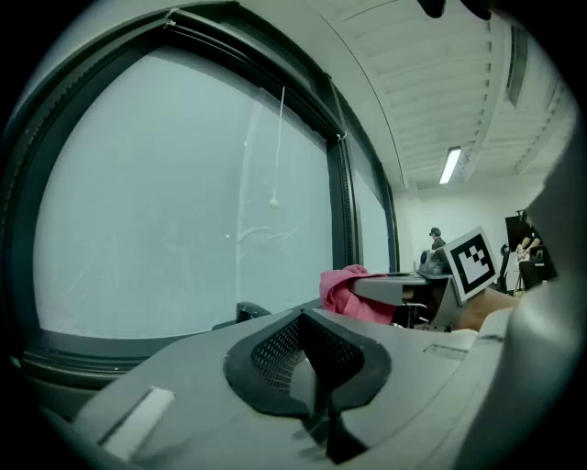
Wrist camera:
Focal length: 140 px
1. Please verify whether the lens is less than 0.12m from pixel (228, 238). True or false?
false
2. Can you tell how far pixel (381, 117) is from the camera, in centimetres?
119.4cm
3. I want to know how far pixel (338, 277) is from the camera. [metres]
0.187m
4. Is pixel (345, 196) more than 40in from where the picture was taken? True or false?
false
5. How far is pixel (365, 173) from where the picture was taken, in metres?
1.327m
